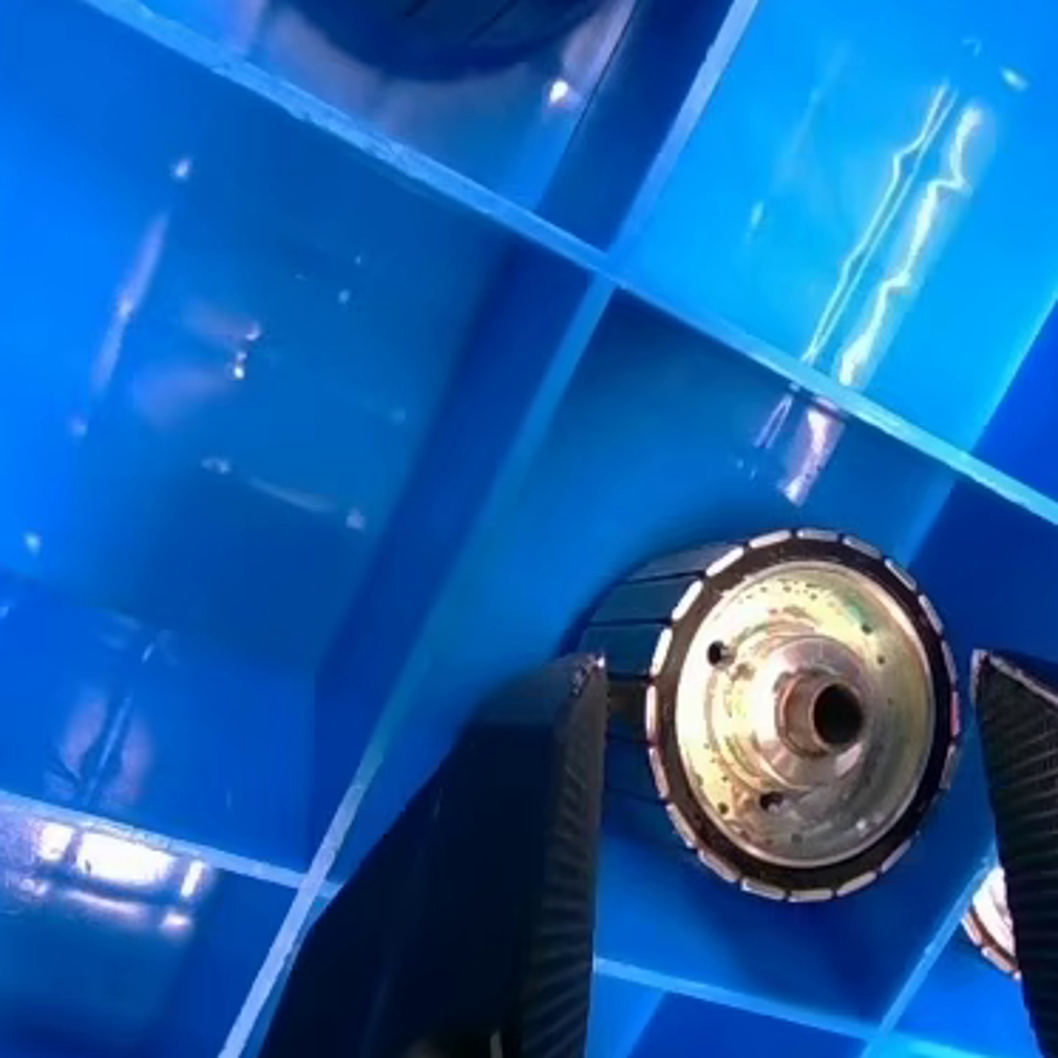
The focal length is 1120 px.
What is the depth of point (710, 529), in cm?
13.2
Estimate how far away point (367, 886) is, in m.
0.069
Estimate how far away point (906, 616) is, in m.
0.121
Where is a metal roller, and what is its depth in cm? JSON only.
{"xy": [781, 667], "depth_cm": 11.7}
